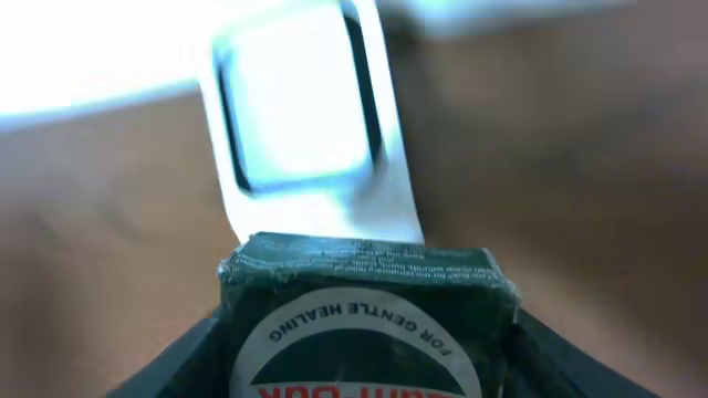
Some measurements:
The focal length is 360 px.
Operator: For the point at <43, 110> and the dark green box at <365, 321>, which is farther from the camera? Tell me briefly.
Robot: The more distant is the point at <43, 110>.
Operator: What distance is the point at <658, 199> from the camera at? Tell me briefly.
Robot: I'd say 17.5 cm.
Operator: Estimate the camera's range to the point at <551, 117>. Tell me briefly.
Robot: That's 19.9 cm.
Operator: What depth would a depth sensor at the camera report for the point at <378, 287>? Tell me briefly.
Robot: The camera is 6.9 cm from the point at <378, 287>.
